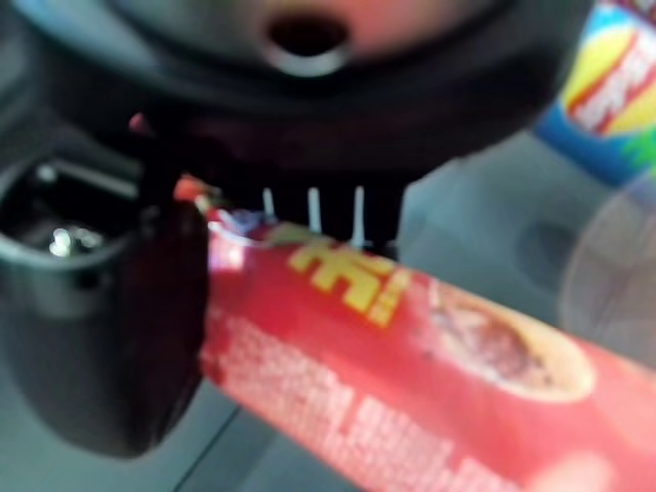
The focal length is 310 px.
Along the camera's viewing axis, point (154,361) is 6 centimeters out.
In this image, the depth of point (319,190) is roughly 10 centimeters.
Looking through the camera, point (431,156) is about 6 centimeters away.
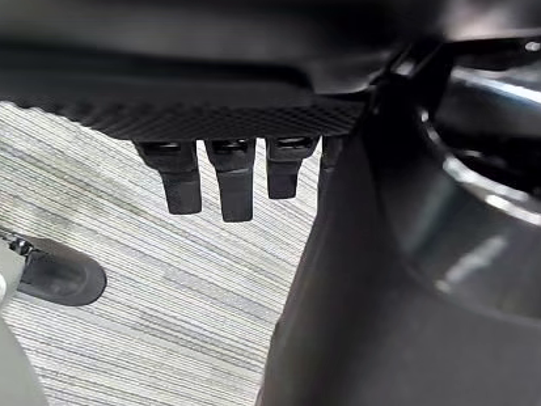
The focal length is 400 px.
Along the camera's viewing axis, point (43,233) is 55 centimeters out.
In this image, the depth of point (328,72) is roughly 6 centimeters.
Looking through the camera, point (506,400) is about 6 centimeters away.
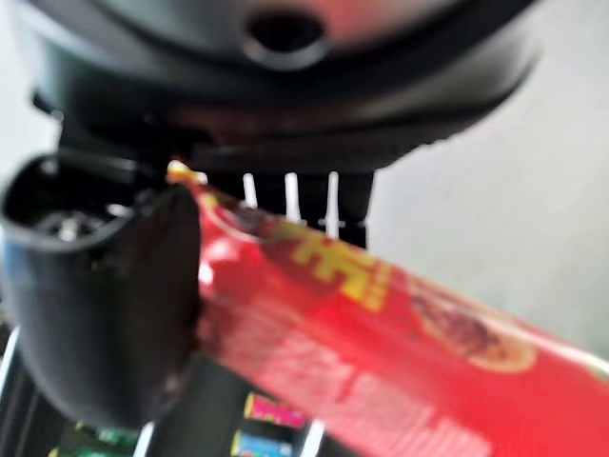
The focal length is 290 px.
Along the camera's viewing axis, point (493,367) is 7 centimeters out.
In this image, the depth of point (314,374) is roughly 7 centimeters.
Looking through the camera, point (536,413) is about 6 centimeters away.
